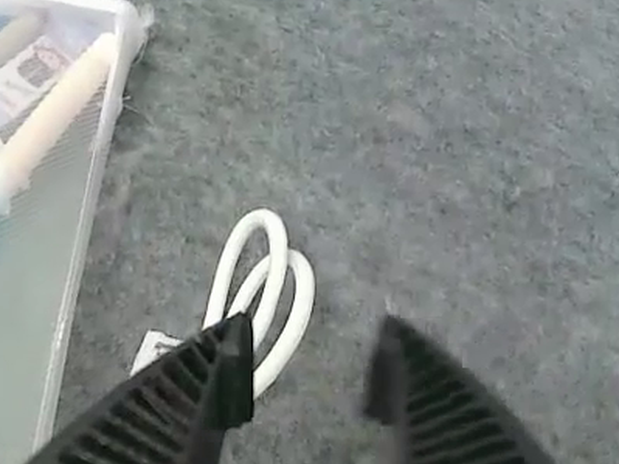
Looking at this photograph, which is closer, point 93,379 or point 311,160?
point 93,379

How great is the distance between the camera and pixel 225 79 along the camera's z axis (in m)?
0.280

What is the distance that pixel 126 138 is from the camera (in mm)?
256

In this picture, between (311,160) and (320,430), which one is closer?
(320,430)

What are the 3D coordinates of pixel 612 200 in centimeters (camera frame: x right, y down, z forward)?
(13.2, -1.4, 30.5)

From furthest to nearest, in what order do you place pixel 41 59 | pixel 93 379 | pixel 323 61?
pixel 323 61 → pixel 41 59 → pixel 93 379

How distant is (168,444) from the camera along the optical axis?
0.306ft

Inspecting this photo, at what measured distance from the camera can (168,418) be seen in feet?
0.326

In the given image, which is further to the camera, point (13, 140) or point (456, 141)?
point (456, 141)

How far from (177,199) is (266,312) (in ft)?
0.170

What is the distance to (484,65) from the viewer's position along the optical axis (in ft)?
1.062

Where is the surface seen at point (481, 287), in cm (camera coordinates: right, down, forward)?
(6.6, 2.1, 26.7)

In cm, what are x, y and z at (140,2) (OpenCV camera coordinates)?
(-7.0, -9.5, 28.5)

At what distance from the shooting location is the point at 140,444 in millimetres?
92

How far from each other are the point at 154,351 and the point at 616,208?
0.671ft

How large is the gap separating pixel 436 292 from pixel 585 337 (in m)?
0.061

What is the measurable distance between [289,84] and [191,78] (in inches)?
1.59

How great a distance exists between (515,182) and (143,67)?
160mm

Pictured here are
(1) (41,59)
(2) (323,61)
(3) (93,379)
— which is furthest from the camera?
(2) (323,61)

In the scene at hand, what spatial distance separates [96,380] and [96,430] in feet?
0.426

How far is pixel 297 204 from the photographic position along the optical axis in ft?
0.861

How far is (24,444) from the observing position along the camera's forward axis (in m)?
0.204

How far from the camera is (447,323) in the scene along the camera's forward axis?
0.839 ft
